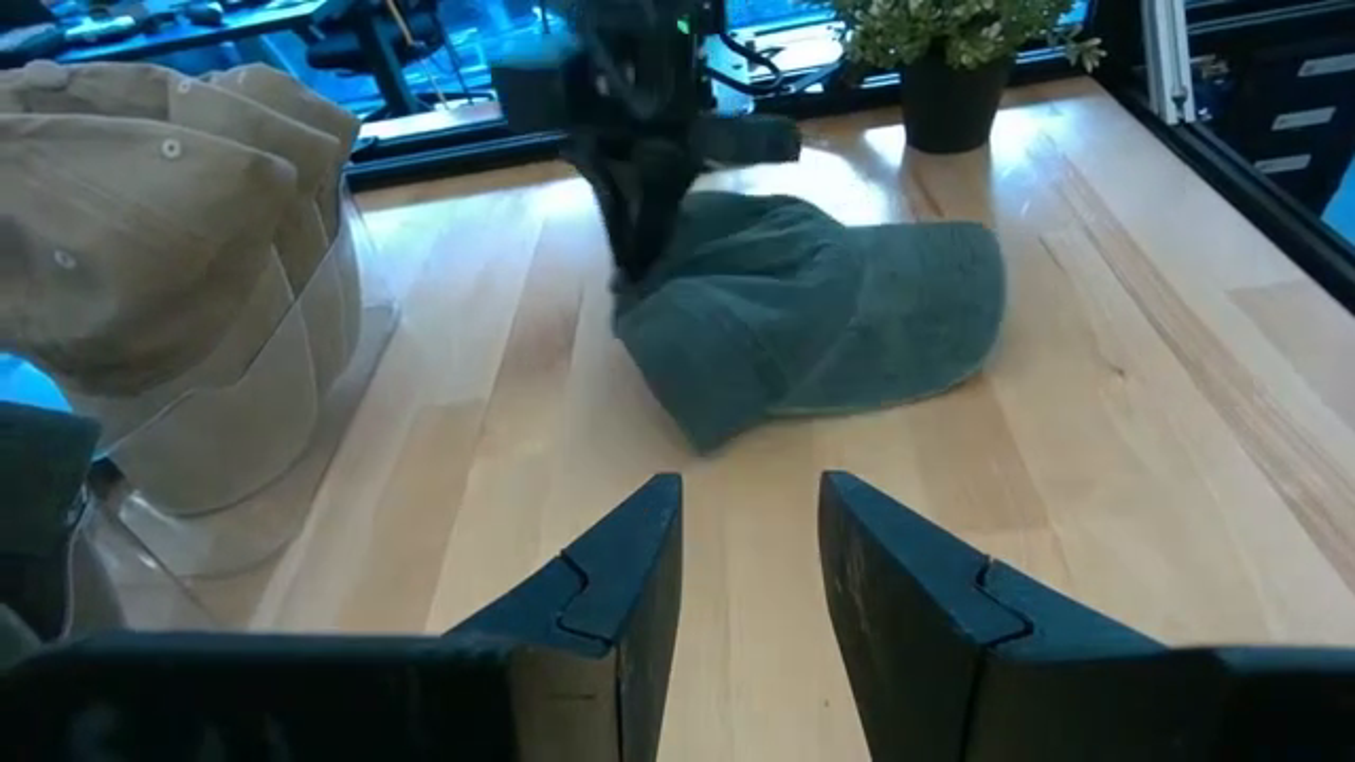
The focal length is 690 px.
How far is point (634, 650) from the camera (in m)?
0.070
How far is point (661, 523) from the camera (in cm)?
8.4
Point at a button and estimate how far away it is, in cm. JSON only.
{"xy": [45, 75], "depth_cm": 34.5}
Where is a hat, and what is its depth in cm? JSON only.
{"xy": [797, 316], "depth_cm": 35.1}
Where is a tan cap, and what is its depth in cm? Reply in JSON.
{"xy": [142, 202], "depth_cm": 30.2}
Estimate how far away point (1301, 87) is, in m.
0.575
